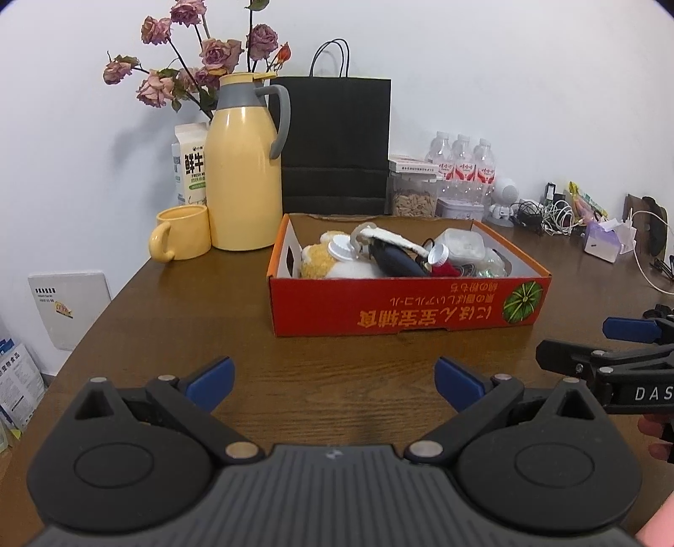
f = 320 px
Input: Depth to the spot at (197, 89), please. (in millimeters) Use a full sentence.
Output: Relative to the camera, the spot at (197, 89) sits at a depth of 522 mm.
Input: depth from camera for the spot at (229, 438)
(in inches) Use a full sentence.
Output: In this image, the depth of the spot at (229, 438) is roughly 2.5 in.
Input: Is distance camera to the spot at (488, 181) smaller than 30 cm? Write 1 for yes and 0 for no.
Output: 0
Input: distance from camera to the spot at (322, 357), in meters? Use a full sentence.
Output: In this image, the depth of the spot at (322, 357) is roughly 0.304 m.
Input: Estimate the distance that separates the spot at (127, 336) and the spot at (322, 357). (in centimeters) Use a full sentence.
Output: The vector from the spot at (127, 336) to the spot at (322, 357) has a length of 23.5 cm.
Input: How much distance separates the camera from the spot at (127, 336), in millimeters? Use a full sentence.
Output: In this image, the depth of the spot at (127, 336) is roughly 312 mm.
